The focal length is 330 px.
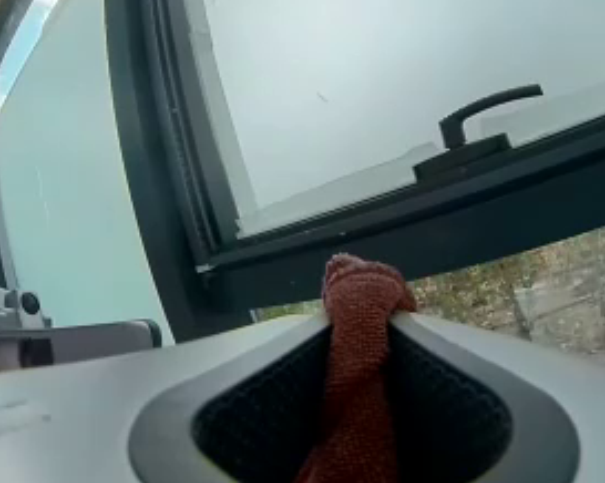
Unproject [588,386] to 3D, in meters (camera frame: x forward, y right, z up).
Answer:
(0.058, 0.059, -0.036)

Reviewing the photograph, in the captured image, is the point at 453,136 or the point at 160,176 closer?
the point at 453,136

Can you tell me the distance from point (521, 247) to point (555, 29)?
0.876 ft

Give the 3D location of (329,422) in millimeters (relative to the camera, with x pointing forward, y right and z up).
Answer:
(107, 7, -59)

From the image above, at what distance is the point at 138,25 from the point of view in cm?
51.1

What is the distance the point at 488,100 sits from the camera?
0.308 m

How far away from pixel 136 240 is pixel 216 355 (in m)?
0.816

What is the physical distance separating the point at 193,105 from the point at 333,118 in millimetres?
261

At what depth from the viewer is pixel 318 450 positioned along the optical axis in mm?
106

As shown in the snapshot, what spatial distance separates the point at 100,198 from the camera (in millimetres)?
866

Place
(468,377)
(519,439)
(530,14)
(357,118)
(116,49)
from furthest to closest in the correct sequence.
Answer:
(116,49) → (357,118) → (530,14) → (468,377) → (519,439)

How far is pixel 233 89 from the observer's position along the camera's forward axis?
21.21 inches

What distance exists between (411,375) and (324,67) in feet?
1.481

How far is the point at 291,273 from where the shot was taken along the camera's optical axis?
0.475m

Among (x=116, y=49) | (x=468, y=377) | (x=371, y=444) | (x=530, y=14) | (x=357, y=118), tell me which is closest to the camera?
(x=468, y=377)

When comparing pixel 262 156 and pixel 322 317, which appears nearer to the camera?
pixel 322 317

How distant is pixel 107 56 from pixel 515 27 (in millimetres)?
692

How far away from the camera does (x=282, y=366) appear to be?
0.088 metres

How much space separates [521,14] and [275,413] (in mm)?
457

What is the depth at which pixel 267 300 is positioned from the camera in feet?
1.684

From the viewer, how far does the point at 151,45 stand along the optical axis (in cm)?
51.2

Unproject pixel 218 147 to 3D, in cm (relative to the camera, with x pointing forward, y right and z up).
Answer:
(58.0, -15.3, 16.2)

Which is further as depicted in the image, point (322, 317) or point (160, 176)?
point (160, 176)
